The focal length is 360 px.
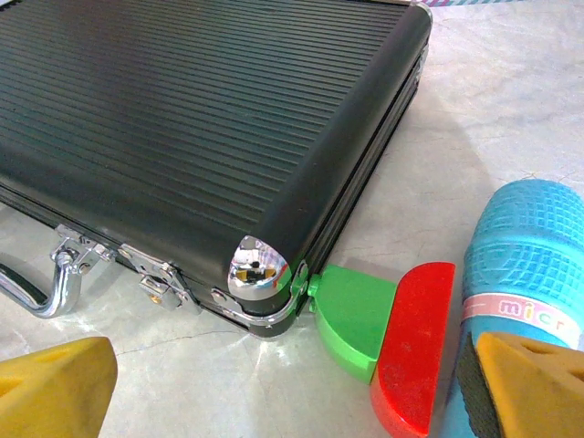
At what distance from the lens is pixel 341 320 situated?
0.13m

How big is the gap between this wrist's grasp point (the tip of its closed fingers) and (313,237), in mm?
49

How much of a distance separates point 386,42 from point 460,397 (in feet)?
0.55

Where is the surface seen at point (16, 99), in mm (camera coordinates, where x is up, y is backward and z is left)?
(61, -180, 137)

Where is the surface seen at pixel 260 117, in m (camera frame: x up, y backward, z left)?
(0.045, -0.156, 0.012)

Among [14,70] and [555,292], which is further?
[14,70]

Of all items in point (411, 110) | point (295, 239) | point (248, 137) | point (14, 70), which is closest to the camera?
point (295, 239)

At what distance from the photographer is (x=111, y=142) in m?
0.15

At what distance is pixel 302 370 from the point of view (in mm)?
152

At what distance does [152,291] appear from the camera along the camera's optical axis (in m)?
0.15

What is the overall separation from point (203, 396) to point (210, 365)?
0.041ft

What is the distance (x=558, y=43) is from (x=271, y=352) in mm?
337

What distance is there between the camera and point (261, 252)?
0.11 metres

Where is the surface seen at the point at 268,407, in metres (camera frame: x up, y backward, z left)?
(-0.076, -0.144, 0.008)

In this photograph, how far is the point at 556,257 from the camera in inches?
5.09

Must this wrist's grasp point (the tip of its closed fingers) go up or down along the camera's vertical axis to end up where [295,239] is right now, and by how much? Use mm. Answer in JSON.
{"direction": "up", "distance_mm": 29}

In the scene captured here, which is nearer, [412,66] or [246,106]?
[246,106]

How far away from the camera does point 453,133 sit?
0.23m

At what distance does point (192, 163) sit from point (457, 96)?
0.21 metres

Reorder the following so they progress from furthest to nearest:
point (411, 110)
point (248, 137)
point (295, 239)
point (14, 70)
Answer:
point (411, 110)
point (14, 70)
point (248, 137)
point (295, 239)

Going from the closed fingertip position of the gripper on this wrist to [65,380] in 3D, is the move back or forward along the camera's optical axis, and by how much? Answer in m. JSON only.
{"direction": "back", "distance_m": 0.018}

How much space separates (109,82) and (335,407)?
0.19 meters

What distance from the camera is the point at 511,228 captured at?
5.53 inches

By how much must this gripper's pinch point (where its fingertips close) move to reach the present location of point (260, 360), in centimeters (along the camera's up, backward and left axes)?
(-2.6, -6.3, 1.3)

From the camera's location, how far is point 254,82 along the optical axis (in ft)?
0.57

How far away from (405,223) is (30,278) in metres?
0.20

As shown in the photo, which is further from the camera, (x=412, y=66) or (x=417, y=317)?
(x=412, y=66)
